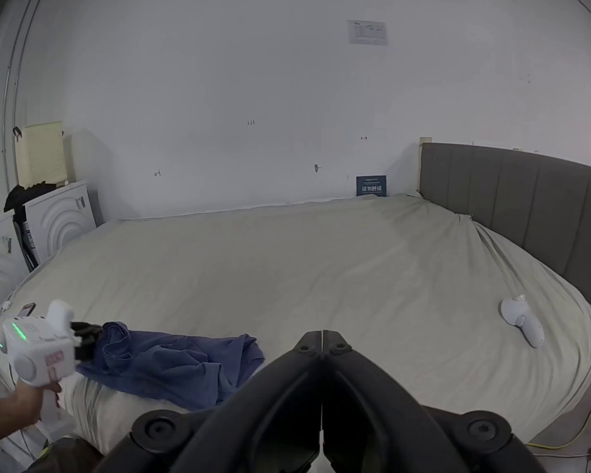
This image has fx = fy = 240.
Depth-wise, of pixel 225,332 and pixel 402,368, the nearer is pixel 402,368.
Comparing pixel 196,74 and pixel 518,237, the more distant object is pixel 196,74.
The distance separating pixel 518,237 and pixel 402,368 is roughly 535 millimeters.
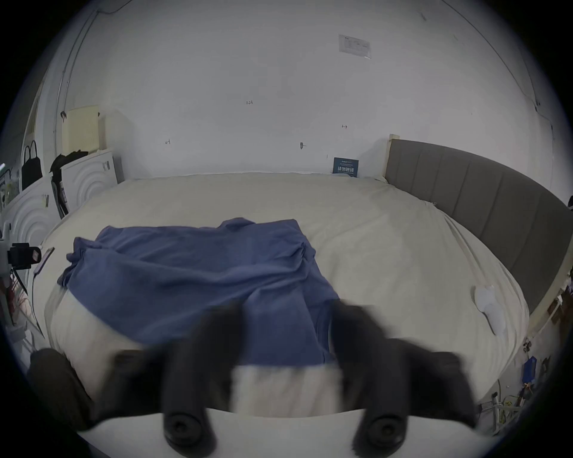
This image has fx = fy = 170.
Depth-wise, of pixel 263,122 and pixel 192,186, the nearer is pixel 192,186.
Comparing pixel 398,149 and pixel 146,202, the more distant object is pixel 398,149.
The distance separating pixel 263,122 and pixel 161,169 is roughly 894 millimeters.
